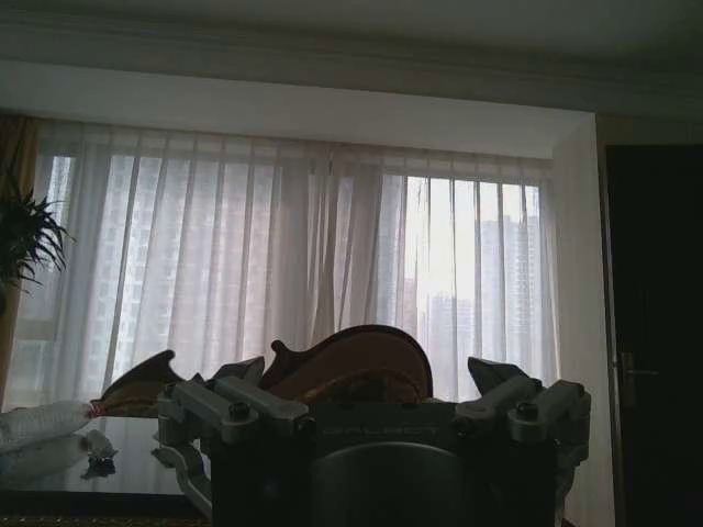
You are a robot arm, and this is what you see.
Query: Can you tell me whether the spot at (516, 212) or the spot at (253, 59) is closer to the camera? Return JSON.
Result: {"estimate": "spot at (253, 59)"}
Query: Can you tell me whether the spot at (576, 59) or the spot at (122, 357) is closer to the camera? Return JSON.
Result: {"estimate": "spot at (576, 59)"}
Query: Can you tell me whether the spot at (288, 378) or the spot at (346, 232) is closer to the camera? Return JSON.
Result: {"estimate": "spot at (288, 378)"}
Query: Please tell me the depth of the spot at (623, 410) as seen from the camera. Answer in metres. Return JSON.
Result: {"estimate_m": 1.88}
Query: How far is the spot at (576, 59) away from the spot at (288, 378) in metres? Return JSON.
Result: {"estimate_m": 2.19}
